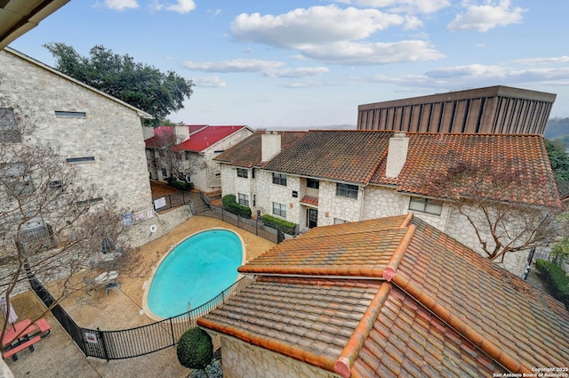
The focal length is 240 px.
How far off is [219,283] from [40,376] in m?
8.44

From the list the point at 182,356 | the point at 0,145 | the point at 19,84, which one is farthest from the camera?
the point at 19,84

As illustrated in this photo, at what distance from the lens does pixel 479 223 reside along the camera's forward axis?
12.7m

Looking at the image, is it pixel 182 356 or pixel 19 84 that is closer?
pixel 182 356

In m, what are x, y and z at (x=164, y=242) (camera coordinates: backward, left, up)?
(-19.39, 9.63, -4.30)

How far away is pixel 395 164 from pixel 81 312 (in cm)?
1908

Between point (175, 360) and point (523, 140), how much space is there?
2121 centimetres

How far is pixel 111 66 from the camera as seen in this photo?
88.1ft

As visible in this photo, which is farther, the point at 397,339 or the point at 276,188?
the point at 276,188

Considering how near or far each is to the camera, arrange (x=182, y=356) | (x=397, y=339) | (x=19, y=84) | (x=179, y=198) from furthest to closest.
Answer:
(x=179, y=198)
(x=19, y=84)
(x=182, y=356)
(x=397, y=339)

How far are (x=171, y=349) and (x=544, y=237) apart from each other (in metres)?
16.0

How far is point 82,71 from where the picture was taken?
24.3 metres

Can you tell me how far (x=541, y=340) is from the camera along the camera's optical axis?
516cm

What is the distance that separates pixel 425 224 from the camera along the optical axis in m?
9.17

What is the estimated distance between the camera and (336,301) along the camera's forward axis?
5082 millimetres

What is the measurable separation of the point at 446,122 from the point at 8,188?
185ft

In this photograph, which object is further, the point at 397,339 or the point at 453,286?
the point at 453,286

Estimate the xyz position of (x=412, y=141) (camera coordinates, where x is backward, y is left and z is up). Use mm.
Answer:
(-17141, -9147, 3355)

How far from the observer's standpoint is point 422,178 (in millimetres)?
14148

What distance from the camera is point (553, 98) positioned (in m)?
48.5

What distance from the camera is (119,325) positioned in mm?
11508

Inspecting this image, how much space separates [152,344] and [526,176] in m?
19.2

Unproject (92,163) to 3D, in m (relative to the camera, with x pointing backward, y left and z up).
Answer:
(-16.98, 13.58, 1.82)
